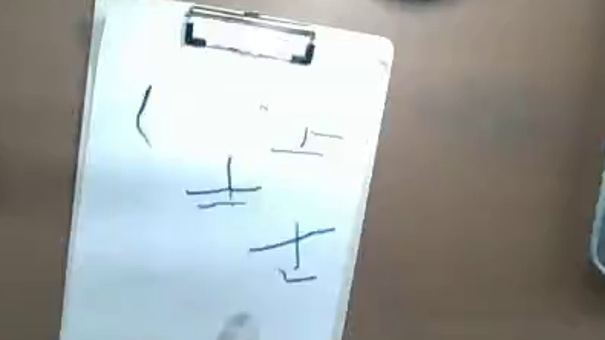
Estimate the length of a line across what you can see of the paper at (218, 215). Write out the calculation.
True size ≈ 21.8 cm
Opposite edges: (77, 198), (359, 233)
Size in pixels = √((359 − 77)² + (233 − 198)²) = 284 px
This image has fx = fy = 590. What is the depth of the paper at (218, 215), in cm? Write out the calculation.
Depth = focal length × true size / size in pixels = 590 × 21.8 / 284 = 45.3 cm
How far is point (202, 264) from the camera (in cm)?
45.5
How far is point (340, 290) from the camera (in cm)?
47.5
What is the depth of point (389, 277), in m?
0.48
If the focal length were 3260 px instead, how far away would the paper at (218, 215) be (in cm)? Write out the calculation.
Depth = focal length × true size / size in pixels = 3260 × 21.8 / 284 = 250.2 cm
